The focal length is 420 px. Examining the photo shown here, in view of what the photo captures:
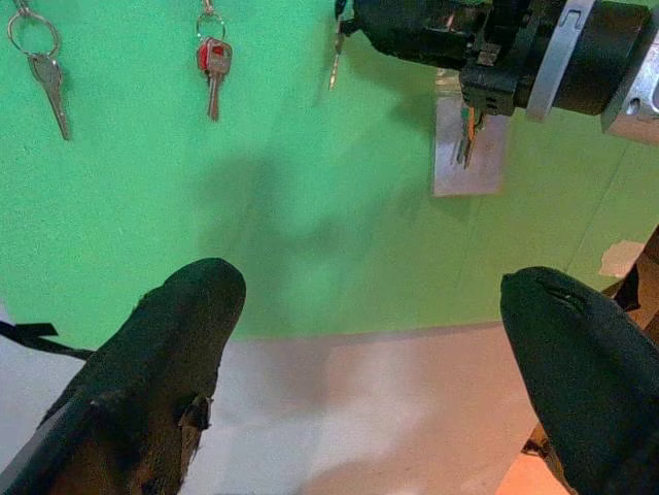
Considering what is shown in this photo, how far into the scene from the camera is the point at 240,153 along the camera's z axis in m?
0.294

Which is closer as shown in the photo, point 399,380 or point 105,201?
point 105,201

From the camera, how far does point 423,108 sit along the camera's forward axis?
29.8 cm

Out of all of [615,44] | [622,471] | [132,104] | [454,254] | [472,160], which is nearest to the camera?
[622,471]

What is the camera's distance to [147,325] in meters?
0.071

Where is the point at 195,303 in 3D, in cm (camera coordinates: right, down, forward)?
(-2.6, 1.1, 7.9)

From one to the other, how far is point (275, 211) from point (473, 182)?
0.162m

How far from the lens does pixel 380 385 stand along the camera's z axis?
497mm

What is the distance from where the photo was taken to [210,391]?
85 mm

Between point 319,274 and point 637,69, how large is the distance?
264 mm

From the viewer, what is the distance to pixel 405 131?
1.002 feet

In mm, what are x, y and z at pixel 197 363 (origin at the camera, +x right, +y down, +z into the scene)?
(-24, 21, 76)

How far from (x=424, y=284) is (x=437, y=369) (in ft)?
0.486

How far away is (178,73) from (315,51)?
0.086 metres

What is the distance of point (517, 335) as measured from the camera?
0.093 metres

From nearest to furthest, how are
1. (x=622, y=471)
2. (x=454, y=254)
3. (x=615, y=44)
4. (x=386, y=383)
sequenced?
(x=622, y=471) < (x=615, y=44) < (x=454, y=254) < (x=386, y=383)

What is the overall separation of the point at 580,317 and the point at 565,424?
1.9cm

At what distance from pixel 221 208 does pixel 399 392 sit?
33.0cm

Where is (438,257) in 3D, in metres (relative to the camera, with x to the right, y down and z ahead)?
(0.098, 0.009, 0.384)

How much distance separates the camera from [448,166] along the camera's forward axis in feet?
1.078

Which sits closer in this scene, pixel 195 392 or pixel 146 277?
pixel 195 392

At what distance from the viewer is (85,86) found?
250 millimetres

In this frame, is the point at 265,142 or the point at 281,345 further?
the point at 281,345
